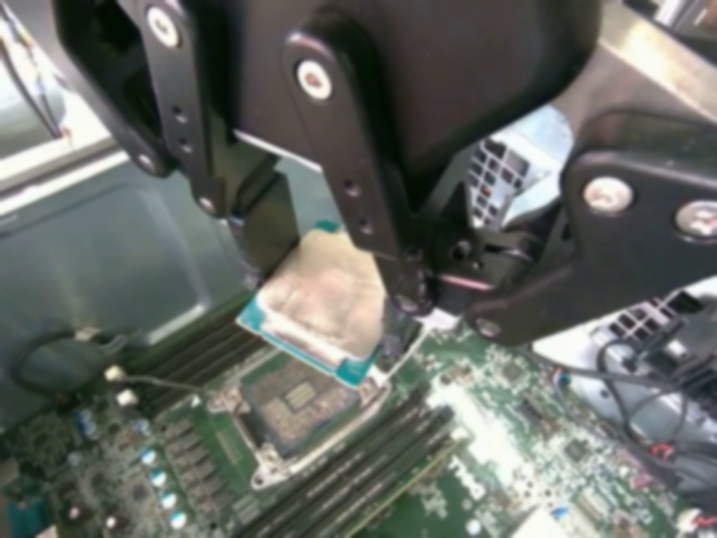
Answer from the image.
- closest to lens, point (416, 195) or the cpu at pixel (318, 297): Point (416, 195)
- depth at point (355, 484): 25.5 cm
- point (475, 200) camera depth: 37.1 cm
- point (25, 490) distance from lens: 24.7 cm
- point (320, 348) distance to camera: 13.6 cm
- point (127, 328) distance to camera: 28.7 cm
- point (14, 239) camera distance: 19.7 cm
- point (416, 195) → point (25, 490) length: 28.9 cm
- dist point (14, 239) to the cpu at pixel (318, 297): 15.4 cm
